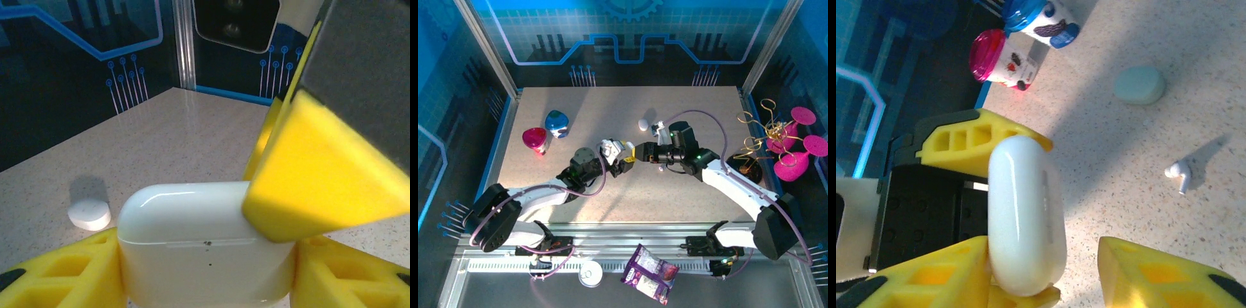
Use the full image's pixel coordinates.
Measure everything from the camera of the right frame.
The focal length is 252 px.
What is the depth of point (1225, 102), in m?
0.240
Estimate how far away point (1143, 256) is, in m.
0.072
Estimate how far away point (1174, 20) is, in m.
0.302
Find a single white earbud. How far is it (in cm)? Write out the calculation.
Position in the image: (1179, 174)
Endpoints: (1173, 164), (1189, 184)
Span in pixels = sqrt((1189 - 1173)**2 + (184 - 164)**2) = 26 px
Physical span ~ 2.4 cm
Depth = focal length * physical span / span in pixels = 252 * 2.4 / 26 = 23.3 cm
